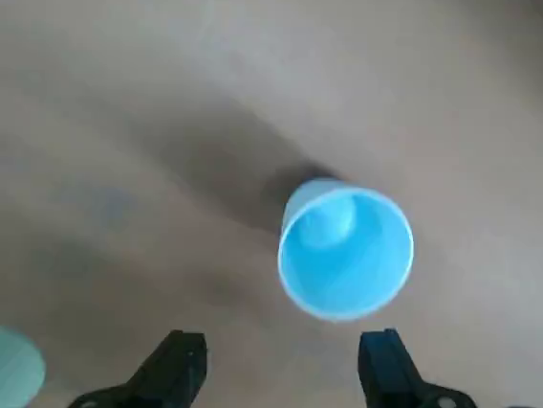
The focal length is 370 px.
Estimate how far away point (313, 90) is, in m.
0.252
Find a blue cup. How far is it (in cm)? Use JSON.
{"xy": [347, 249], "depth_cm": 27.0}
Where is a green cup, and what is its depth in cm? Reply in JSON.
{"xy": [14, 372], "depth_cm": 26.9}
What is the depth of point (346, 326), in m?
0.313
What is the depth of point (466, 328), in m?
0.333
